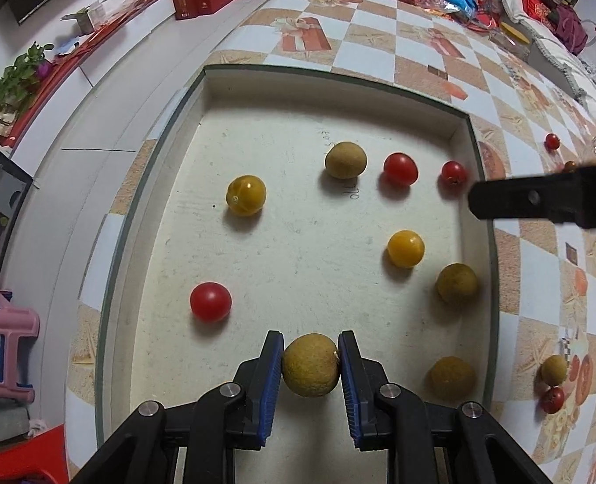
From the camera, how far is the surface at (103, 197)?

The surface at (103, 197) sits about 80.1 cm away.

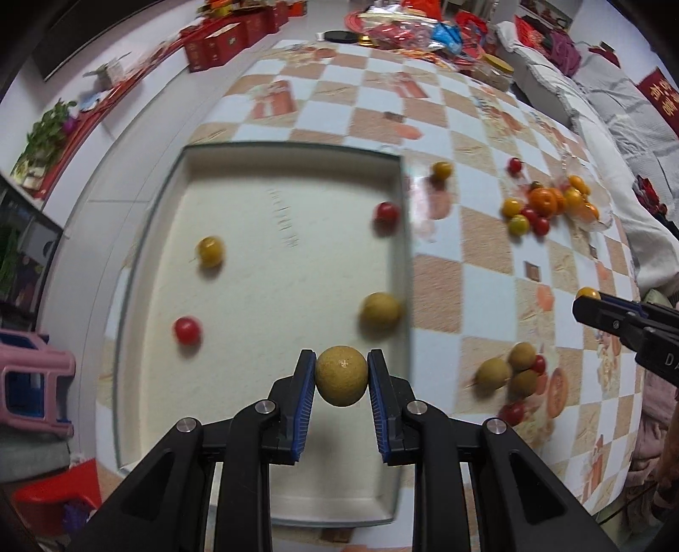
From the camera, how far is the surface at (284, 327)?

The surface at (284, 327) sits about 18.5 cm away.

